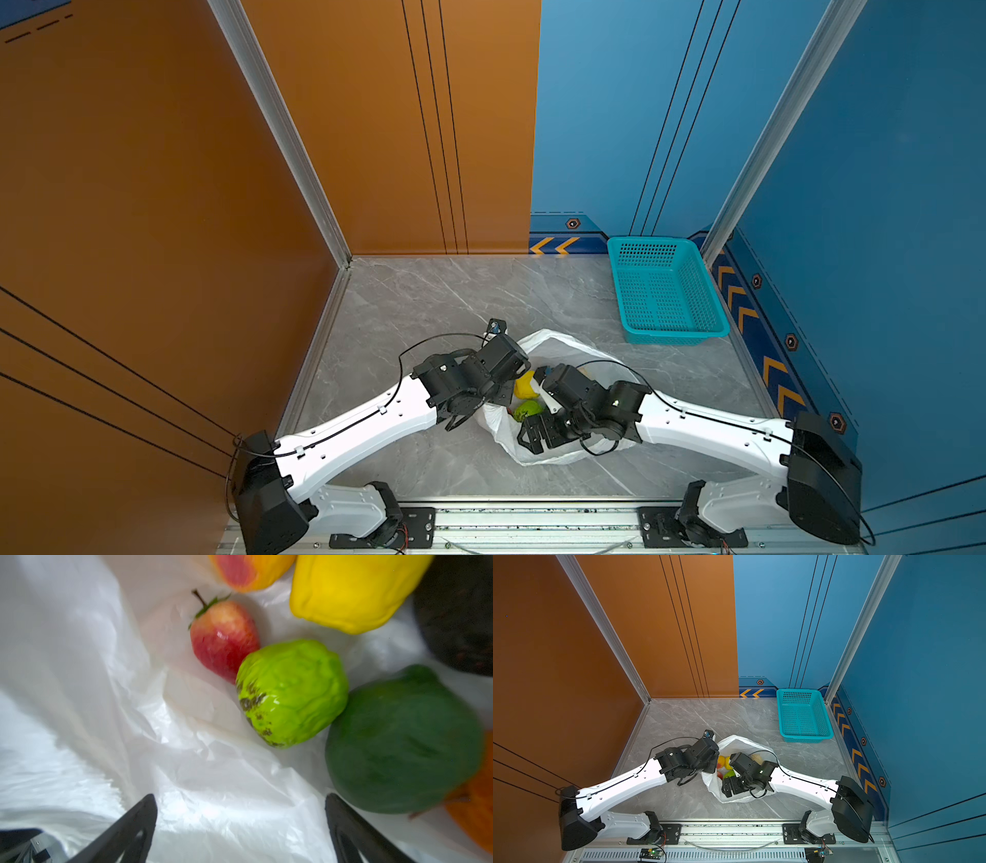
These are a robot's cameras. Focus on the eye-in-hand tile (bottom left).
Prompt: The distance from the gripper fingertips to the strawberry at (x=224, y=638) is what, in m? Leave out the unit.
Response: 0.109

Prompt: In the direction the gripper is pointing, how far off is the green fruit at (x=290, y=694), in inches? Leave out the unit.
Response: 1.3

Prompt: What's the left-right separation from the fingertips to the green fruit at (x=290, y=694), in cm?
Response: 3.1 right

